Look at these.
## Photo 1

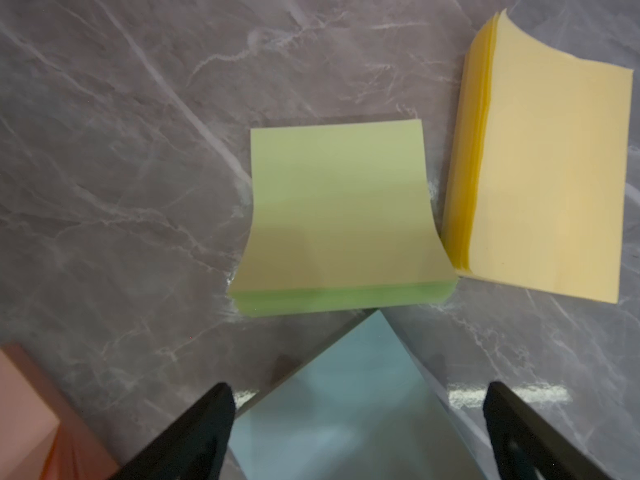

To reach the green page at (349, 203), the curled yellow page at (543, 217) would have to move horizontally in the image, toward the left.
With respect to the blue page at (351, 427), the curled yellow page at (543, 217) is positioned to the right in the frame.
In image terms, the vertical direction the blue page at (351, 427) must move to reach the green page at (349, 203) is up.
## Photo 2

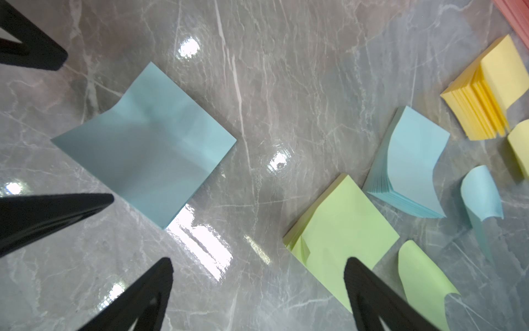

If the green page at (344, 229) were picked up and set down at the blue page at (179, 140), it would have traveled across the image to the left.
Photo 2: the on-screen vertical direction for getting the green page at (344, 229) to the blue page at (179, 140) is up
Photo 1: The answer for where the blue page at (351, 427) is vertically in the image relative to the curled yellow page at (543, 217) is down.
